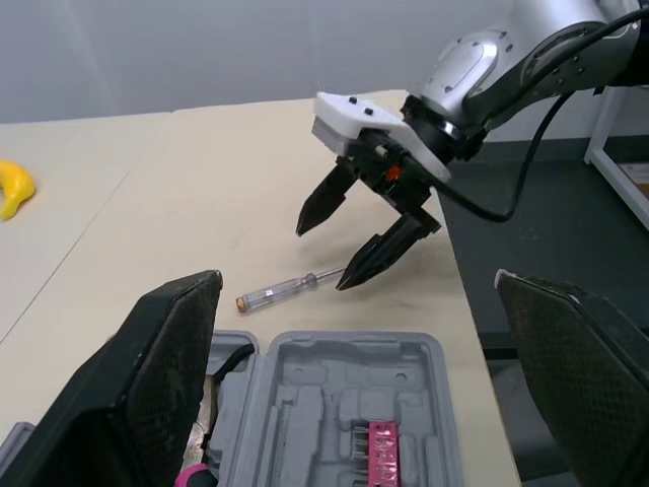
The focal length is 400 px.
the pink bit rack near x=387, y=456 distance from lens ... 22cm
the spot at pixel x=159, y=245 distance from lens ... 40cm
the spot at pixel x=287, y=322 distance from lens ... 32cm
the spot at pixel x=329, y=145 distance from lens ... 25cm
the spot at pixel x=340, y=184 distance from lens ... 33cm
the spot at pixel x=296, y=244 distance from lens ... 39cm
